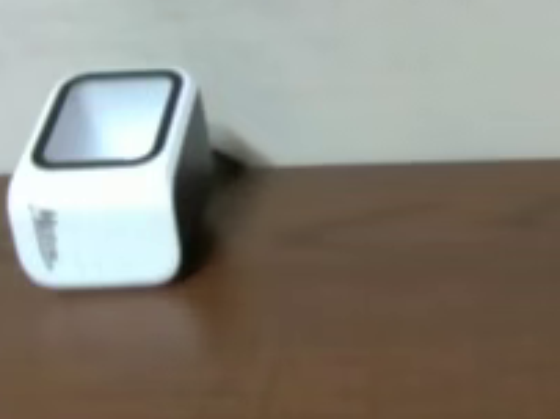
How distant is the surface at column 368, row 111 from the surface at column 332, row 53? A rough figure will do. Say it as you would aloud.
four centimetres
Range to the surface at column 238, row 368? A rough figure will do. Say it as you would aloud.
forty-three centimetres
Identify whichever of the surface at column 368, row 111 and the surface at column 307, row 356 lies farther from the camera.
the surface at column 368, row 111
Which is further into the scene, the surface at column 161, row 241 or the surface at column 373, row 28?
the surface at column 373, row 28
what is distance of the surface at column 332, row 53 to the camera
A rough figure will do. Say it as you would aloud.
fifty-nine centimetres
Tell me the distance from the viewpoint to the surface at column 208, row 42. A rough figure will do. Say it as you would aloud.
sixty-one centimetres
